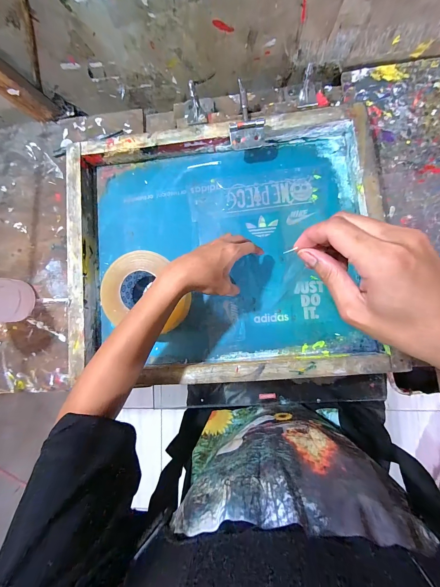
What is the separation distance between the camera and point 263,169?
0.49 m

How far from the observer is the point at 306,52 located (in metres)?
0.47

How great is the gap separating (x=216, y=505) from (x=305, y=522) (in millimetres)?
72

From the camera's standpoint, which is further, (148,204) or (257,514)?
(148,204)

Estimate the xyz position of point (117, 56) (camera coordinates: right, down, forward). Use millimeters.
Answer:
(-187, -434, 464)

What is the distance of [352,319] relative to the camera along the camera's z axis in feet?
0.63

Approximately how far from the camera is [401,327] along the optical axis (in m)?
0.17

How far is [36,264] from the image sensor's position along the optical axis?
0.51m

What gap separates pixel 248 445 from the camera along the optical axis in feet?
0.94

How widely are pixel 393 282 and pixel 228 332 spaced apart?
1.064 feet

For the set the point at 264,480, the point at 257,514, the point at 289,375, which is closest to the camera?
the point at 257,514

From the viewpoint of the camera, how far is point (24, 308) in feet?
1.59

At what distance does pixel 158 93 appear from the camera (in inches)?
21.30

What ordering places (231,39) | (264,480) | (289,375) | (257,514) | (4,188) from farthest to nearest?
1. (4,188)
2. (231,39)
3. (289,375)
4. (264,480)
5. (257,514)

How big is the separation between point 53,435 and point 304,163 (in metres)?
0.57

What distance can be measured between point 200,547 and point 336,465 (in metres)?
0.15

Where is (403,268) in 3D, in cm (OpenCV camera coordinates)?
(11.2, -1.5, 15.4)

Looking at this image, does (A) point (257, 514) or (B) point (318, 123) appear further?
(B) point (318, 123)

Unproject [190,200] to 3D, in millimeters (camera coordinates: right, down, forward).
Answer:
(-58, -182, 494)

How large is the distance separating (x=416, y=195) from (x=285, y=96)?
12.05 inches

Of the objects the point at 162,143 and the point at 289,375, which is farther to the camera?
the point at 162,143

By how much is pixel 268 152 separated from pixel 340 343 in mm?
380

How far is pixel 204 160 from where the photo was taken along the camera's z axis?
49.9 centimetres
